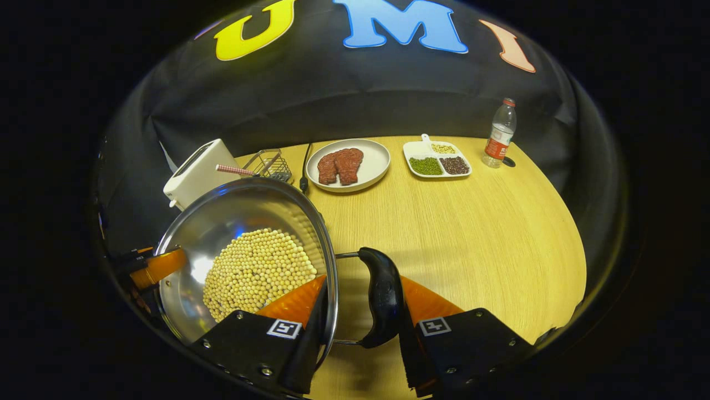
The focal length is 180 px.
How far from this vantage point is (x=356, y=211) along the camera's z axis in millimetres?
353

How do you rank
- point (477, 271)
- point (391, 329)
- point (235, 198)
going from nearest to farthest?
point (391, 329)
point (235, 198)
point (477, 271)

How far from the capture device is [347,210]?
0.36m

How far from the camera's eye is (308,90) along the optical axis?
1.305 ft

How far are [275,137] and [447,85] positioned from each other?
0.58m

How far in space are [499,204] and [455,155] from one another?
192mm

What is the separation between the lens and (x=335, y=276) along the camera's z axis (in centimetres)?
10.3

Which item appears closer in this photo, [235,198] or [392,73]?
[235,198]

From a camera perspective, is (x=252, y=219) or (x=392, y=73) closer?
(x=252, y=219)

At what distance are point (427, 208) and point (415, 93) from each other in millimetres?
376

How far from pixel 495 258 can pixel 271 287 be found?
1.119 feet

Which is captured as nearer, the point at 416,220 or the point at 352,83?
the point at 416,220

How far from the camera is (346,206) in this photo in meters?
0.37

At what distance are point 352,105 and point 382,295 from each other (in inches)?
20.85

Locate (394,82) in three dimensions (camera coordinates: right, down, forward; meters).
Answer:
(0.105, -0.383, 0.374)

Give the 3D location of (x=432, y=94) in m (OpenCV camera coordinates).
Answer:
(0.221, -0.363, 0.386)

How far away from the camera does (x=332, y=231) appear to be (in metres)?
0.33

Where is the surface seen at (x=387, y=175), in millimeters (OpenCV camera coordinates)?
(75, -78, 413)

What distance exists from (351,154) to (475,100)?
0.45 metres

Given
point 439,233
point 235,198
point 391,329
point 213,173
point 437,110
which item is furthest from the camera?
point 437,110

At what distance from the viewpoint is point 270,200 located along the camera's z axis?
0.608ft

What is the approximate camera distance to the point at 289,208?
0.581 ft

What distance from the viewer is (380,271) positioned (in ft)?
0.36
